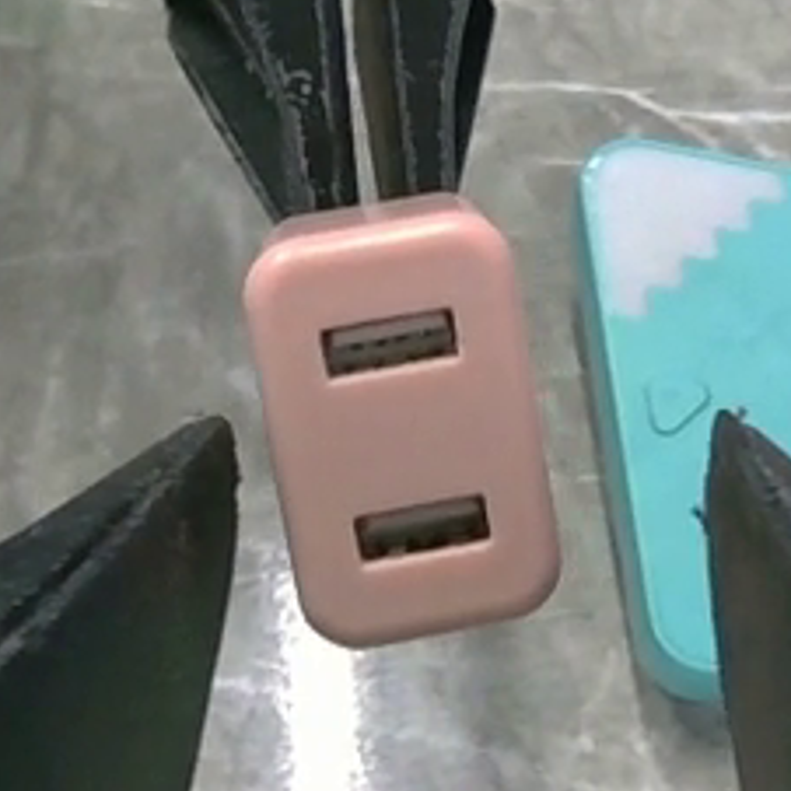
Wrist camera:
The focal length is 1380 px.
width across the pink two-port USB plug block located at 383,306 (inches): 1
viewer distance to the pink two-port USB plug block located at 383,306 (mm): 128
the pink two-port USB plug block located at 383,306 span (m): 0.04
